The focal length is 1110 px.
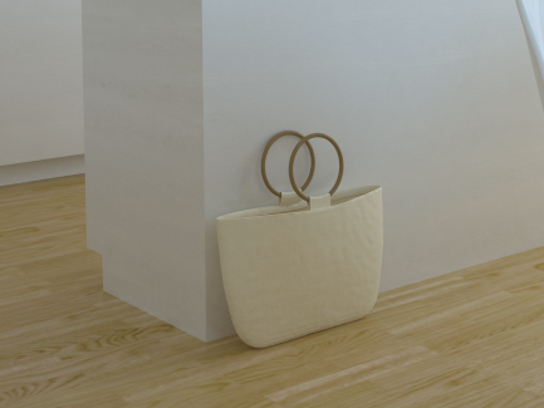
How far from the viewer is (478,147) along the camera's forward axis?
323cm

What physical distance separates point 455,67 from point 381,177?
15.7 inches

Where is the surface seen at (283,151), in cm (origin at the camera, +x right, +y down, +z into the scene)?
(3, -13, 280)

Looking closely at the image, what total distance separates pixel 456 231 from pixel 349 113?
56cm

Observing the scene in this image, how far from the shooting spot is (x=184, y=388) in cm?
251

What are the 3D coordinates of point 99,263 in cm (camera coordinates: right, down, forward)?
(-51, 17, 341)

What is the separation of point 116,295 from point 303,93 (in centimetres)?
78

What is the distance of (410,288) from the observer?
10.3 feet

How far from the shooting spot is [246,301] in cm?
266

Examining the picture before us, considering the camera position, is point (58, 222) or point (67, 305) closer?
point (67, 305)

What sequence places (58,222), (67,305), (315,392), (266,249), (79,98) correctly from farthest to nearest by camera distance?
(79,98), (58,222), (67,305), (266,249), (315,392)

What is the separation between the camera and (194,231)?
274 centimetres

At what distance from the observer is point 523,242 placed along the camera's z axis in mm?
3433

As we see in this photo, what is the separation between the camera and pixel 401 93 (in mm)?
3008

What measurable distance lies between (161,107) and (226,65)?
0.23m

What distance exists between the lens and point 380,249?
2893 mm

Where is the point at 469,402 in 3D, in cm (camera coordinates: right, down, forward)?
(41, 41, 240)

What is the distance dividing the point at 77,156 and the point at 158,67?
74.6 inches

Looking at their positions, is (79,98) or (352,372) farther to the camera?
(79,98)

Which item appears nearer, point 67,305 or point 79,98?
point 67,305

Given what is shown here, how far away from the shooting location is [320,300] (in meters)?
2.77

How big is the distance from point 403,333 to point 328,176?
1.43 ft

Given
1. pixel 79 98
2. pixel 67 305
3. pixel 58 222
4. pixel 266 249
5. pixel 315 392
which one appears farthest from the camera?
pixel 79 98
